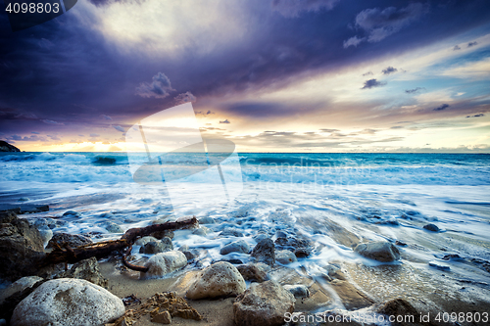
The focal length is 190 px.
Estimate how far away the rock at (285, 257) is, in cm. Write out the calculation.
Edges: (275, 257), (296, 257)
Actual span ≈ 29.8 cm
Span in pixels = 296 − 275 = 21 px
Depth = focal length × actual span / span in pixels = 190 × 29.8 / 21 = 269.6 cm
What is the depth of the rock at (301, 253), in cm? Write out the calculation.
Edges: (294, 252), (310, 252)
Actual span ≈ 24.0 cm
Span in pixels = 310 − 294 = 16 px
Depth = focal length × actual span / span in pixels = 190 × 24.0 / 16 = 285.0 cm
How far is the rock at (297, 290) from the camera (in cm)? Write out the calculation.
Edges: (284, 288), (308, 288)
Actual span ≈ 23.5 cm
Span in pixels = 308 − 284 = 24 px
Depth = focal length × actual span / span in pixels = 190 × 23.5 / 24 = 186.0 cm
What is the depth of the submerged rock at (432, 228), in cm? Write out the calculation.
Edges: (423, 226), (440, 229)
Actual span ≈ 34.2 cm
Span in pixels = √((440 − 423)² + (229 − 226)²) = 17 px
Depth = focal length × actual span / span in pixels = 190 × 34.2 / 17 = 382.2 cm
